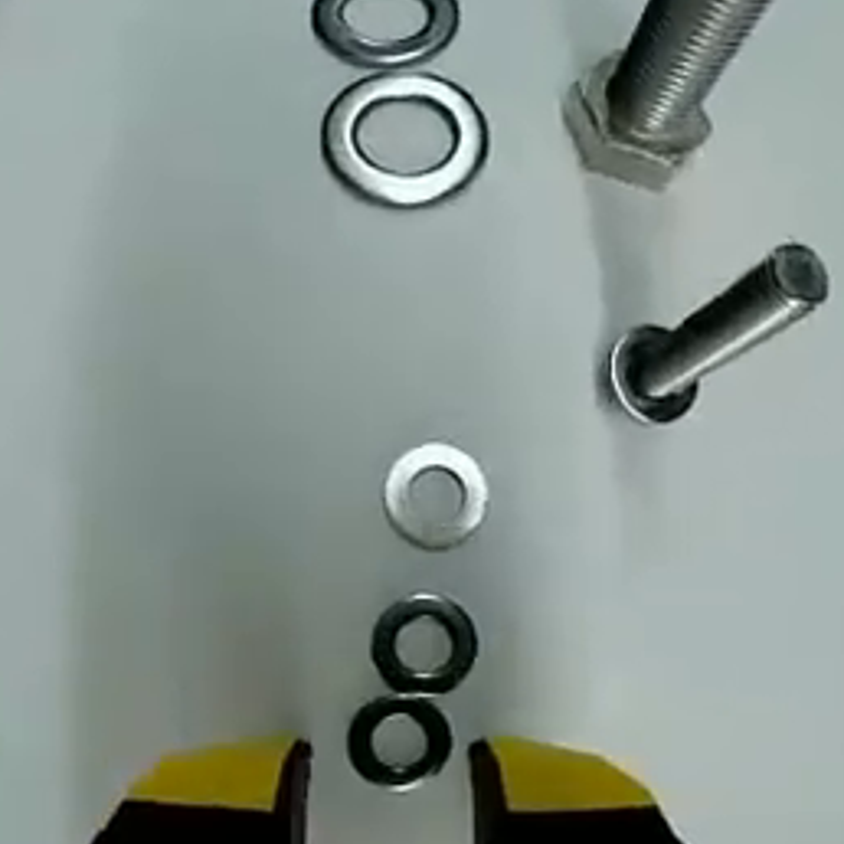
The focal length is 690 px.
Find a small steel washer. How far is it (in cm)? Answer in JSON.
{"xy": [430, 531], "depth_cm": 12.8}
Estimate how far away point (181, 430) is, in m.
0.13
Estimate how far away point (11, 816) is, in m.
0.12
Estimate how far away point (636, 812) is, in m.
0.08
